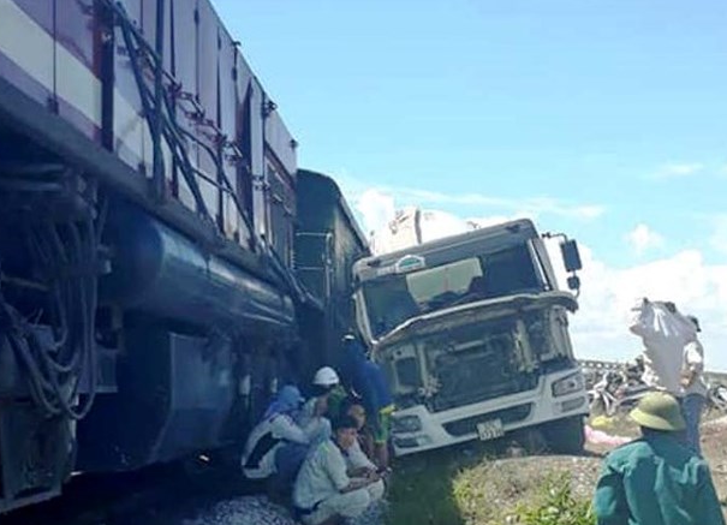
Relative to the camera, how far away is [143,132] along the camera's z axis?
17.3ft

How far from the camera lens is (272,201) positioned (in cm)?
1003

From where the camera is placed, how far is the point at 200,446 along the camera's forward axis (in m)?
6.79

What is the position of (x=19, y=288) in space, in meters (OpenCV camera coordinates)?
(-1.24, 0.10, 4.04)

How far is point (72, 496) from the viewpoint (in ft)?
24.6

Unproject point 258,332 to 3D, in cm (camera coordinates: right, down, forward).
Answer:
(-78, 52, 835)

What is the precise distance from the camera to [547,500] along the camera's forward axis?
7606mm

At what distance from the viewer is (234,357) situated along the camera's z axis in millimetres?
7624

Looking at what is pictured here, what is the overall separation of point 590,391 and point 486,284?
1218 centimetres

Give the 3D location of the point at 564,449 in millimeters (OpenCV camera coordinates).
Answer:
(2093, 1955, 11613)

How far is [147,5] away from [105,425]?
211 centimetres

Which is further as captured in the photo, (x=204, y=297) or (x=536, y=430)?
(x=536, y=430)

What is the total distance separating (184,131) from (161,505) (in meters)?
3.37

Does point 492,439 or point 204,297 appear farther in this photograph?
point 492,439

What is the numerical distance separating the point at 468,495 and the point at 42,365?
611 centimetres

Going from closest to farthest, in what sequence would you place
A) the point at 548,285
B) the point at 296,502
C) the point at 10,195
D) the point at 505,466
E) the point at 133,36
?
1. the point at 10,195
2. the point at 133,36
3. the point at 296,502
4. the point at 505,466
5. the point at 548,285

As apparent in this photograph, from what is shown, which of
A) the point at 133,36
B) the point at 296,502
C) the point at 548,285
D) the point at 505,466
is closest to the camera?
the point at 133,36

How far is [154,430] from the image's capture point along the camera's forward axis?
551 centimetres

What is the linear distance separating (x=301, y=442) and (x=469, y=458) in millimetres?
3230

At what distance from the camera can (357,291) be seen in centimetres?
1216

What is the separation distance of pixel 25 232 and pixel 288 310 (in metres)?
5.65

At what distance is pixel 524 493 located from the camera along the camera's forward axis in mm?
9293

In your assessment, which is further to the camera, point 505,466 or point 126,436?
point 505,466
